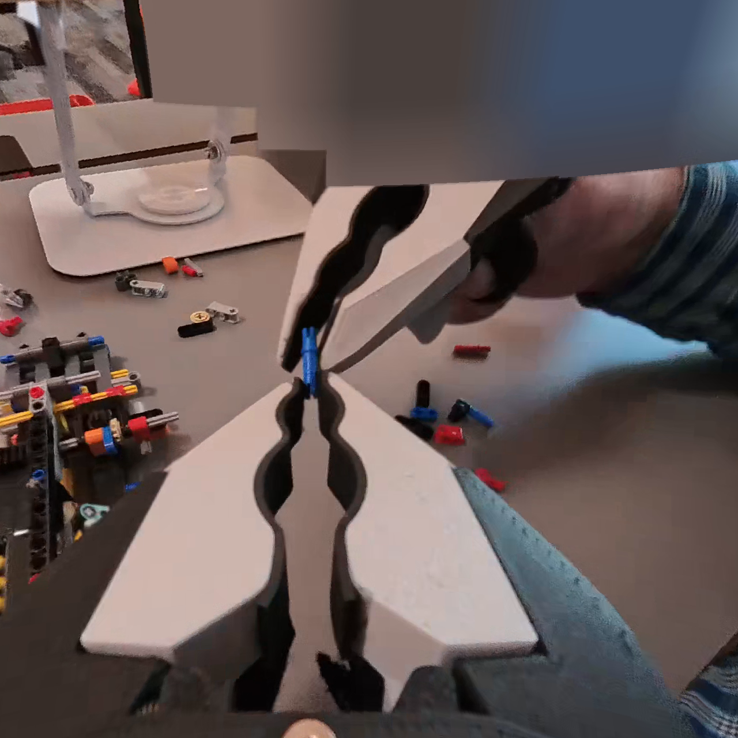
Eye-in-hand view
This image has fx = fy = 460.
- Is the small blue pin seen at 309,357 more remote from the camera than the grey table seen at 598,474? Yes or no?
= No
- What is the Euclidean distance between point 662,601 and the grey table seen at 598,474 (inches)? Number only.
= 2.7
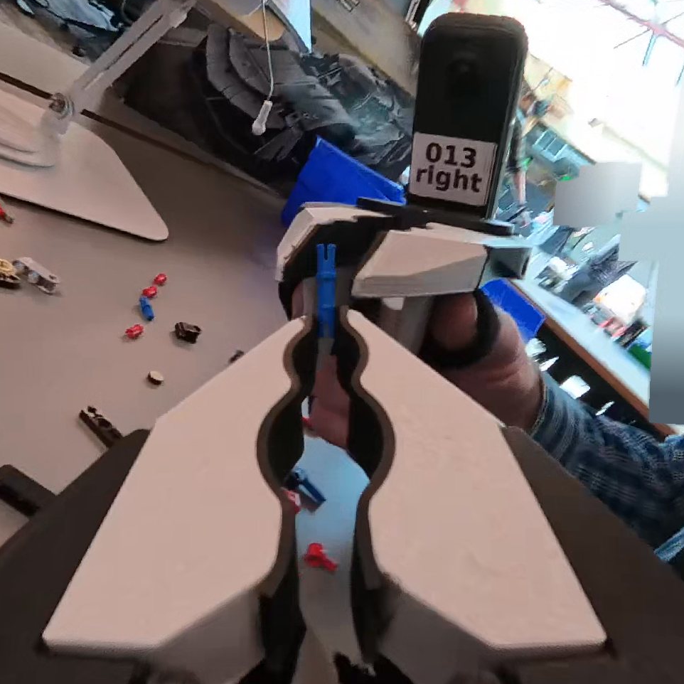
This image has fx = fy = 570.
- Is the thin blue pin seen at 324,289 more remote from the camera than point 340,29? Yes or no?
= No
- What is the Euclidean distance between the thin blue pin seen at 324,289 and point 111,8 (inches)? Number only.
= 195.7
